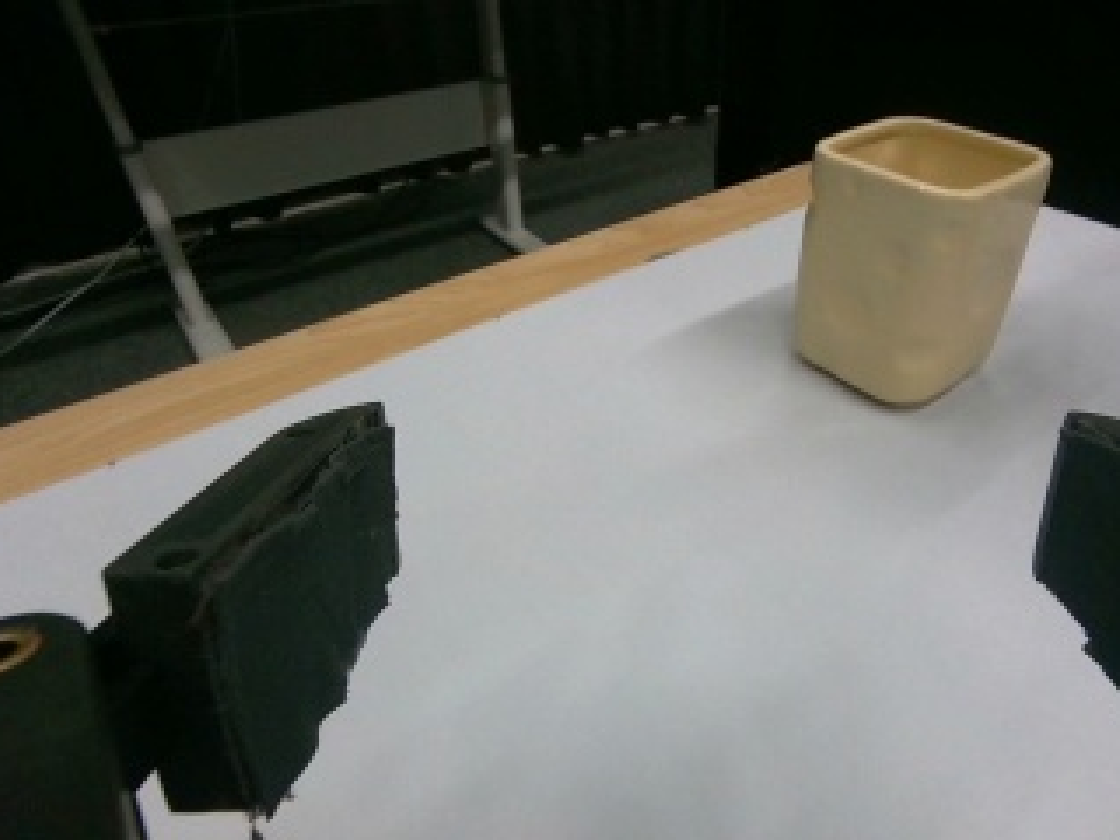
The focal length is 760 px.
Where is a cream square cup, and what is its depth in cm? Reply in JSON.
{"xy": [908, 323], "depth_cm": 33.4}
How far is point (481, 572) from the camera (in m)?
0.288
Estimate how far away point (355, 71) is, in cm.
188.4
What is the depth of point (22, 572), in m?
0.285
